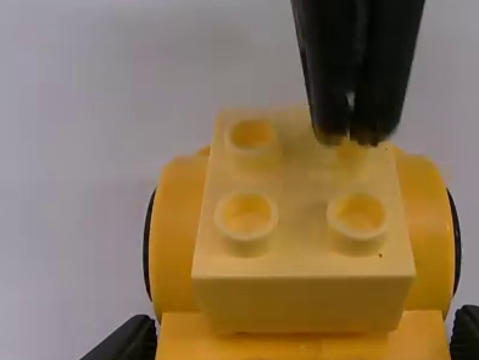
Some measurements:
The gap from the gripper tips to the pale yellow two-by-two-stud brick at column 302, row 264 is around 0.029 metres.
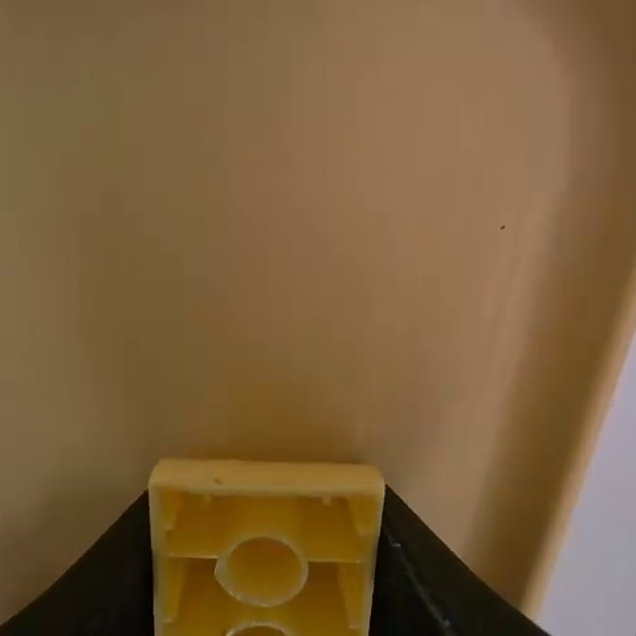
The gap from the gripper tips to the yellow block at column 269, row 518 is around 0.019 metres.
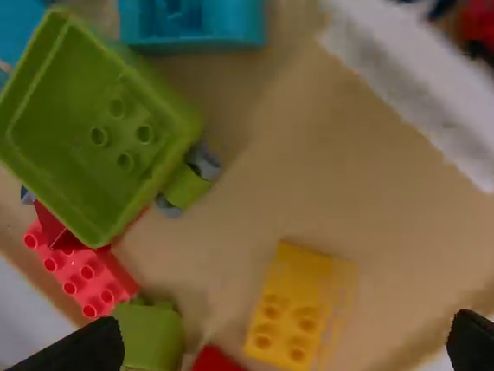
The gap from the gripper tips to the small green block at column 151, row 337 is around 0.109 metres.
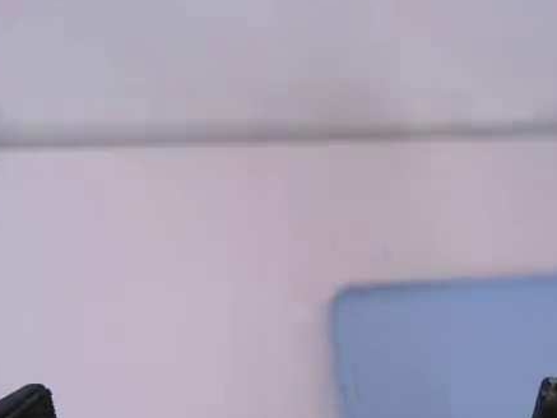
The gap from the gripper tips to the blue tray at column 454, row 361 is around 0.338 metres.
